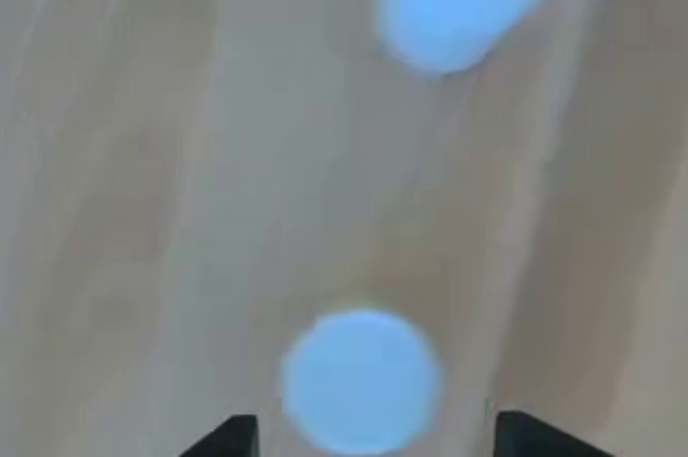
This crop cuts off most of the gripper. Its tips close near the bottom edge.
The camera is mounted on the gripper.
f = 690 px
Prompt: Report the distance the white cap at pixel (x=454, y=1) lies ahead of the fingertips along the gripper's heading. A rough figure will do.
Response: 4 centimetres

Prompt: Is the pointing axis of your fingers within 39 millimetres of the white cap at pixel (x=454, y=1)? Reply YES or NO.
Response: NO

